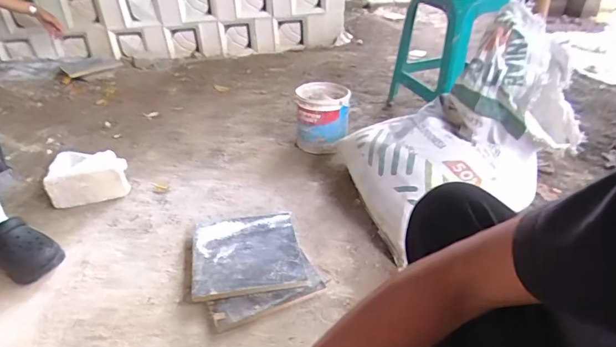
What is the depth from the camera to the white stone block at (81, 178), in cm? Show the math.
Opposite edges: (42, 181), (127, 167)
True size across the view ≈ 25.7 cm
Apparent size = √((127 - 42)² + (181 - 167)²) = 86 px
Focal length ≈ 420 px
Distance = focal length · true size / apparent size = 420 · 25.7 / 86 = 125.5 cm
